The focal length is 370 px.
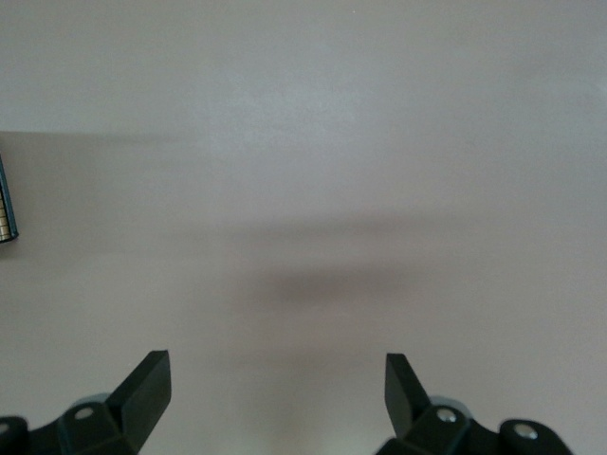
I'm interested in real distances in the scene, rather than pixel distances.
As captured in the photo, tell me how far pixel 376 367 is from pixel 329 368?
0.07 m

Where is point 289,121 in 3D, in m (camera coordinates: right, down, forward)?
(-0.023, -0.149, 0.511)

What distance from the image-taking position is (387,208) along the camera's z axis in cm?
53.2

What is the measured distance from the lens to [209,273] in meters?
0.55

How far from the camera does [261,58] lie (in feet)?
1.63

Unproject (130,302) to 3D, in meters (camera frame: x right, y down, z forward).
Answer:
(-0.270, 0.114, 0.562)

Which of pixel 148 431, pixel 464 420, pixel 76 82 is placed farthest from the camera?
pixel 76 82

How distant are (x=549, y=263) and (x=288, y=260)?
391mm

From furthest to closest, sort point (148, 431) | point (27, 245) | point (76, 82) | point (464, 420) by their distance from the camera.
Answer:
point (27, 245) > point (76, 82) > point (148, 431) > point (464, 420)

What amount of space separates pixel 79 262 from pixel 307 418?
17.12 inches

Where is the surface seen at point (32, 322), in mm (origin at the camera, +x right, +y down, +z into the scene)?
(-428, 147, 569)

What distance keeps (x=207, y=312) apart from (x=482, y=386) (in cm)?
45.2

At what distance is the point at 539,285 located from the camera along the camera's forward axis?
0.55 meters

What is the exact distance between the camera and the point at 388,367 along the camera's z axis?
143 millimetres

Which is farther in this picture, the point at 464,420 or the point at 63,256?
the point at 63,256

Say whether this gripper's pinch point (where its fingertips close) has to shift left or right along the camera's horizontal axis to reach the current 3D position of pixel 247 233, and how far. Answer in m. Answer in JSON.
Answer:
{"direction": "left", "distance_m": 0.076}

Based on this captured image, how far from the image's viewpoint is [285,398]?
589 mm

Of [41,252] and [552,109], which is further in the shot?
[41,252]

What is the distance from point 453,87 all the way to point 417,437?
0.51 metres

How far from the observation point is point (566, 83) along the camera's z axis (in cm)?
49.9

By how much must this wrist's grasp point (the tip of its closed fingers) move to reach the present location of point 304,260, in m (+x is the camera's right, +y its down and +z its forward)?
(0.009, -0.013, 0.383)

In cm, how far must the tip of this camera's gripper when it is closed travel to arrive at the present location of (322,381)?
46.0

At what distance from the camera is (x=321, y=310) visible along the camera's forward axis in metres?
0.56

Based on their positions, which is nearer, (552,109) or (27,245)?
(552,109)

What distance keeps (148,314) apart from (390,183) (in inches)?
16.37

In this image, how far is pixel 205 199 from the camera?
532 mm

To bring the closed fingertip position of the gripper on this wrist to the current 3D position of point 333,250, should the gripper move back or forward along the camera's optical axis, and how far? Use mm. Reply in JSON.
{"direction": "forward", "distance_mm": 380}
